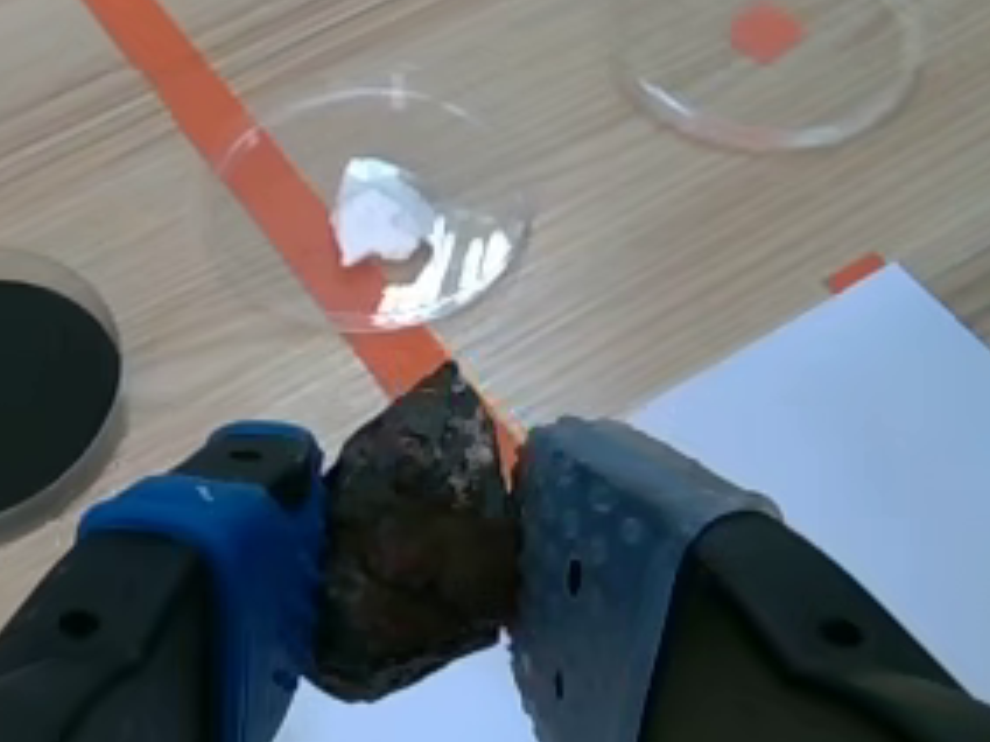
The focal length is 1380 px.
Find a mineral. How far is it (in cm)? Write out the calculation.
Location: (414, 586)
Opposite edges: (326, 526), (518, 544)
Apparent size = sqrt((518 - 326)**2 + (544 - 526)**2) = 193 px
True size ~ 1.9 cm
Distance = focal length * true size / apparent size = 1380 * 1.9 / 193 = 13.6 cm
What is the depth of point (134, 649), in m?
0.10
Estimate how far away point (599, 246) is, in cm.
37.0
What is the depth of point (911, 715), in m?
0.09
